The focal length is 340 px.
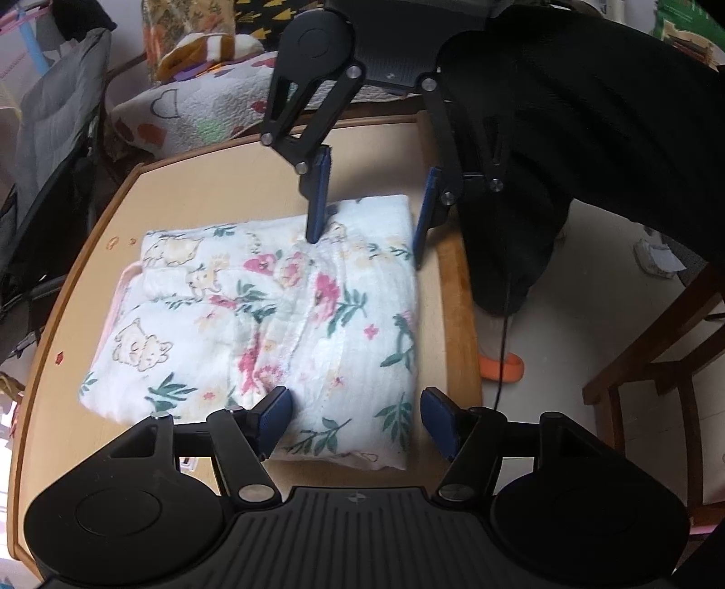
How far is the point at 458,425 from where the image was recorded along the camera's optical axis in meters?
0.11

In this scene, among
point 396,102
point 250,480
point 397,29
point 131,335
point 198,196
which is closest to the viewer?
point 250,480

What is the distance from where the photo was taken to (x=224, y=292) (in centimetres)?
19.8

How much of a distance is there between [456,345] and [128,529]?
0.16 m

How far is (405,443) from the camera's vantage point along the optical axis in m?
0.15

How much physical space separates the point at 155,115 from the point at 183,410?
1.05 metres

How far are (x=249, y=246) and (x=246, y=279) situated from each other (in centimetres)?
2.8

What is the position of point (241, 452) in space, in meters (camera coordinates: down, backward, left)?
(0.037, -0.082, 0.031)

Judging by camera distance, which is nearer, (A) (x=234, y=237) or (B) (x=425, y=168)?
(A) (x=234, y=237)

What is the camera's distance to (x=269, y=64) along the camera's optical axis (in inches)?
27.62

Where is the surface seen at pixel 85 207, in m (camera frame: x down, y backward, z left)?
(-0.231, -0.527, 0.585)

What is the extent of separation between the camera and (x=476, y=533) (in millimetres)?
47

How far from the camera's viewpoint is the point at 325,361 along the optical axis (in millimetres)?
161

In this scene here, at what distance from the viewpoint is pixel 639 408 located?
0.50m

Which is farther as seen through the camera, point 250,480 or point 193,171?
point 193,171

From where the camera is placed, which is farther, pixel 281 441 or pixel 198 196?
pixel 198 196

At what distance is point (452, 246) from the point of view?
211 mm

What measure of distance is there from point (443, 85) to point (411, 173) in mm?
122

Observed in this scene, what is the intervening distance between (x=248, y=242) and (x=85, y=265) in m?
0.24

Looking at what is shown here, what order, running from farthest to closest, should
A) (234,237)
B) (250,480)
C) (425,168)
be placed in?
(425,168), (234,237), (250,480)

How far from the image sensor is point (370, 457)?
0.470 feet

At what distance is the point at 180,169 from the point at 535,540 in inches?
17.36

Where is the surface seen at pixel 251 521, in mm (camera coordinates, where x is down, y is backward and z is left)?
(38, -52, 20)
